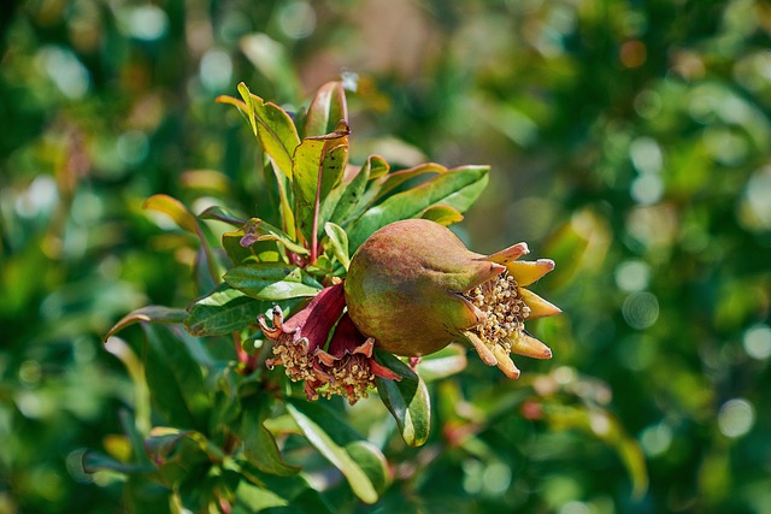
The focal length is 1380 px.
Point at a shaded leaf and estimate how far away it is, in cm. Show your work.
Position in the image: (317, 175)
Opposite edges: (299, 231), (342, 123)
Span in pixels = sqrt((342 - 299)^2 + (231 - 123)^2) = 116 px
True span ≈ 3.3 cm
Depth = focal length * true span / span in pixels = 1380 * 3.3 / 116 = 39.3 cm
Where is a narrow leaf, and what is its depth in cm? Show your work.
Position in the image: (423, 199)
Opposite edges: (348, 231), (488, 170)
Span in pixels = sqrt((488 - 348)^2 + (231 - 170)^2) = 153 px
True span ≈ 4.6 cm
Depth = focal length * true span / span in pixels = 1380 * 4.6 / 153 = 41.5 cm
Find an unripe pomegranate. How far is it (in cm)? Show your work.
Position in the image: (443, 294)
Opposite edges: (349, 272), (557, 313)
Span in pixels = sqrt((557 - 349)^2 + (313 - 272)^2) = 212 px
True span ≈ 5.6 cm
Depth = focal length * true span / span in pixels = 1380 * 5.6 / 212 = 36.5 cm
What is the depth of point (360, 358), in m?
0.370
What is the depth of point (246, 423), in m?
0.414
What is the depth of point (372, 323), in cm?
36.7
